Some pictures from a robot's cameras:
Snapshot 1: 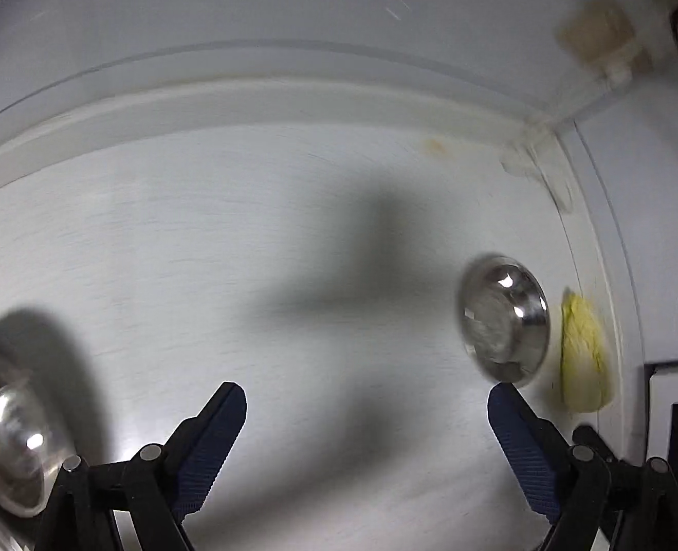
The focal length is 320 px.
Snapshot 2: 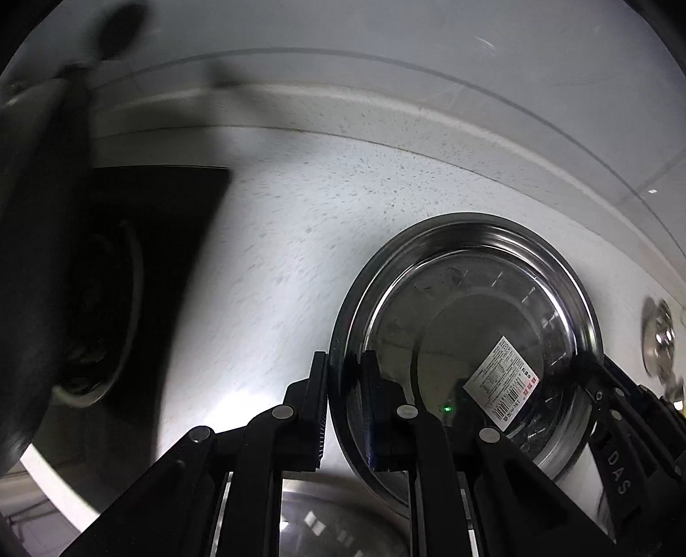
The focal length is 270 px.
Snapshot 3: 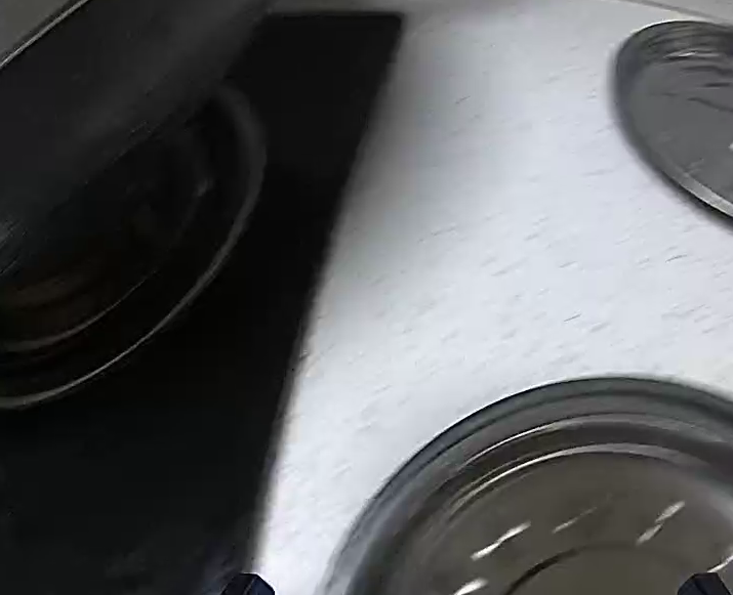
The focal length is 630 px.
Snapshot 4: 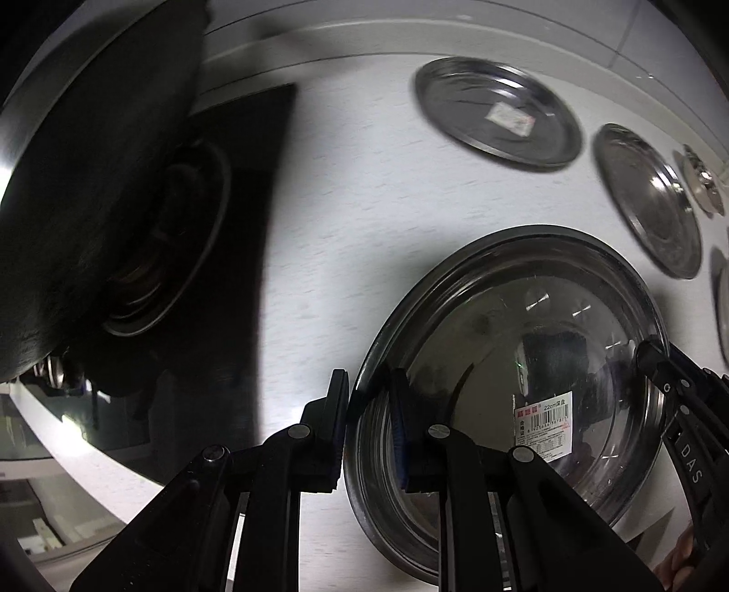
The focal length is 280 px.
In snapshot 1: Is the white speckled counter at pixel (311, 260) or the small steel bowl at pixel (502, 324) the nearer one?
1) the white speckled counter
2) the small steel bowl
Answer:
1
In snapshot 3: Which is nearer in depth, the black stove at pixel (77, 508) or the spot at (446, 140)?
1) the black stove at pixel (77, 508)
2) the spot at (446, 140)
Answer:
1
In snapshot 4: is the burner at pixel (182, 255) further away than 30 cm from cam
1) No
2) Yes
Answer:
1
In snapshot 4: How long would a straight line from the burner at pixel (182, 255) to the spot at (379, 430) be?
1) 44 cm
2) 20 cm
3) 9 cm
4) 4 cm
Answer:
2
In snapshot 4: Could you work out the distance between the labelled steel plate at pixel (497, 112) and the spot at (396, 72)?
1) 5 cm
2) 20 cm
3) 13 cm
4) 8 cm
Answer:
3
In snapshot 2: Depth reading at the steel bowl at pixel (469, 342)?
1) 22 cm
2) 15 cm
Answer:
2
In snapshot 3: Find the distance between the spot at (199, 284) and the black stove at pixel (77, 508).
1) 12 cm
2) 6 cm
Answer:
1
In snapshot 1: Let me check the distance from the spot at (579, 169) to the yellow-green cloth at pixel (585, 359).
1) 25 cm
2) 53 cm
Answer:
1
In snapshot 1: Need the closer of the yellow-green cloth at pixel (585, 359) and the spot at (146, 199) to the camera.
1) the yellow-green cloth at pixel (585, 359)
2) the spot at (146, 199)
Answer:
2
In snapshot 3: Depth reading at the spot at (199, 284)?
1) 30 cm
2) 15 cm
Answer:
1
